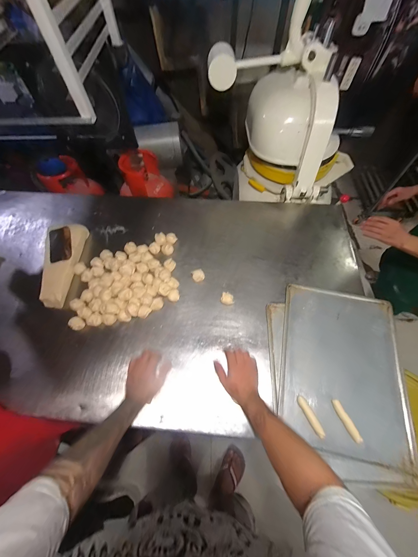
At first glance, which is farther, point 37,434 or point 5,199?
point 5,199

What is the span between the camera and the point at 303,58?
73.2 cm

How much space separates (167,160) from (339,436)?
1.468 metres

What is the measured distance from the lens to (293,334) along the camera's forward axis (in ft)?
2.282

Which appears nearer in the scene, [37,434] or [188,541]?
[188,541]

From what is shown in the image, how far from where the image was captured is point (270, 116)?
0.840 metres

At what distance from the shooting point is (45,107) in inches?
34.37

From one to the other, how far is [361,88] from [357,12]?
0.507 m

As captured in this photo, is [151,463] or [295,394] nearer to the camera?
[295,394]

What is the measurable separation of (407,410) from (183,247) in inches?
32.87

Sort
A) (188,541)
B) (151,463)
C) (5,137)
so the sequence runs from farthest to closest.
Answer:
(5,137) → (151,463) → (188,541)

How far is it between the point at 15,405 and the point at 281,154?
1.246m

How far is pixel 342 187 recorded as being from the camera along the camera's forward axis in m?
2.087

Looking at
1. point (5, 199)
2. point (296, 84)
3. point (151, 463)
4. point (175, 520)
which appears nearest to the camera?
point (175, 520)

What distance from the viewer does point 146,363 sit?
0.624 m

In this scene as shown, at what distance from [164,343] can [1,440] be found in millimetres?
425

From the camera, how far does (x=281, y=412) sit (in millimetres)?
597

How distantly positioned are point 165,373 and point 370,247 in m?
1.883

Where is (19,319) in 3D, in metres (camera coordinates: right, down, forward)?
(-0.666, 0.142, 0.784)

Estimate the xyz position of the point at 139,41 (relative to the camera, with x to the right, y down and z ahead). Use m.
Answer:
(-0.338, -1.159, 1.088)

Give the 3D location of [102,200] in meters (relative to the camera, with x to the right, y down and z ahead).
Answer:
(-0.468, -0.342, 0.974)

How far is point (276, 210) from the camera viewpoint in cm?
105.2

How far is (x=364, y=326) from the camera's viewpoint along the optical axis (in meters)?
0.686
